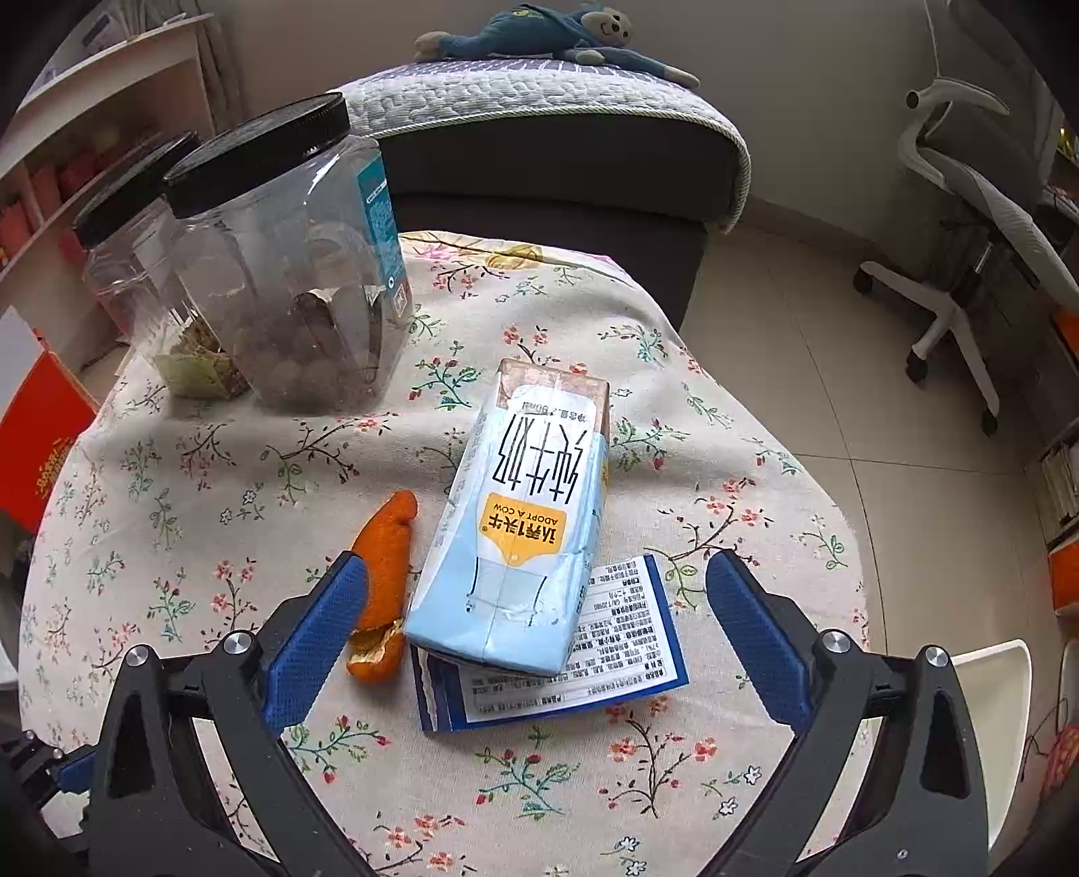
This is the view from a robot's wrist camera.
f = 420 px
Depth estimate for the box at (504, 583), please. Answer in a sentence.
Answer:
I'd say 12.4 cm.
Could a parallel gripper set to 3 cm close around the box at (504, 583)? (yes/no)
Answer:
No.
